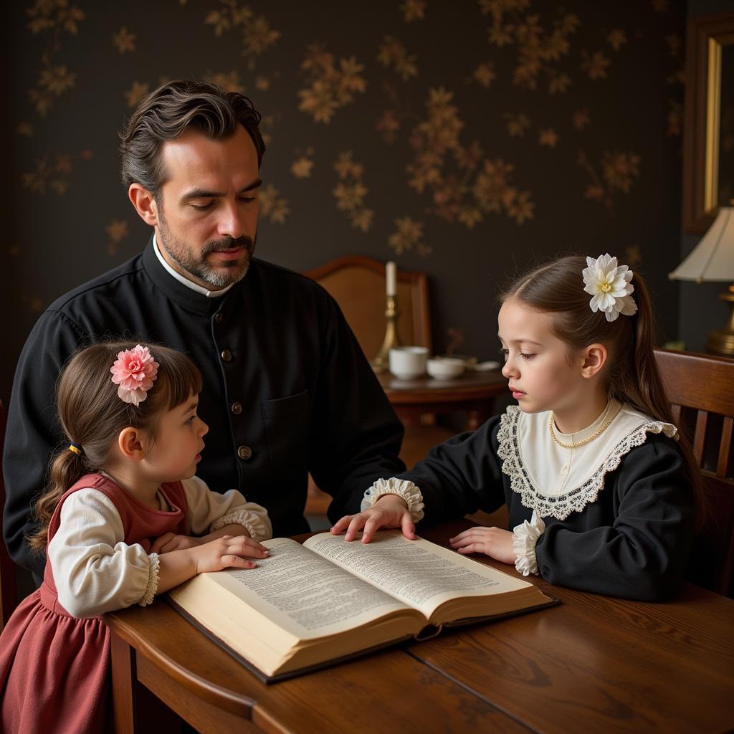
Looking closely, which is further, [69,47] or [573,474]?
[69,47]

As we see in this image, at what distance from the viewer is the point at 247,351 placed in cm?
193

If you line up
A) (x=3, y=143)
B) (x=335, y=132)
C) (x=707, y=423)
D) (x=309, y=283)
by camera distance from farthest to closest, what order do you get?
1. (x=335, y=132)
2. (x=3, y=143)
3. (x=309, y=283)
4. (x=707, y=423)

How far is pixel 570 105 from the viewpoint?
440cm

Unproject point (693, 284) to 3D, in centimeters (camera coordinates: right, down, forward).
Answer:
(168, -42, 470)

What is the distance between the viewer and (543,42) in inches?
169

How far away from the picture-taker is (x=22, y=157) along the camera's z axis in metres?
3.40

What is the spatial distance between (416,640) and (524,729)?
0.23m

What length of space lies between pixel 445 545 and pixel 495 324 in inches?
115

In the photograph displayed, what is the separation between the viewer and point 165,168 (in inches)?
72.8

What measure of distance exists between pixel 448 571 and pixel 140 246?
265 cm

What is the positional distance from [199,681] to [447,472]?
811 mm

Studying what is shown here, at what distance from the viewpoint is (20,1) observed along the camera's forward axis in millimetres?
3316

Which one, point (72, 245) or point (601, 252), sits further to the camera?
point (601, 252)

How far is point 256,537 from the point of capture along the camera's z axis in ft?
5.32

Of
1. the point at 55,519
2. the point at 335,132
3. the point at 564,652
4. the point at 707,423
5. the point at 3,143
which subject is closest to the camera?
the point at 564,652

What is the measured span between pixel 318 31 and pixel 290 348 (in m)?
2.35

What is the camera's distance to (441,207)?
4230mm

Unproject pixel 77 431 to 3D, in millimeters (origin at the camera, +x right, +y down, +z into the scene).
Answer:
(-472, 105, 1483)

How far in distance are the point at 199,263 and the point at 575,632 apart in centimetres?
105

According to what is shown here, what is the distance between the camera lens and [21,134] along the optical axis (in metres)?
3.39

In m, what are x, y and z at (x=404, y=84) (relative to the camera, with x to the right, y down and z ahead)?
(0.17, -1.26, 4.06)

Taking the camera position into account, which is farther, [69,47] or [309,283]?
[69,47]
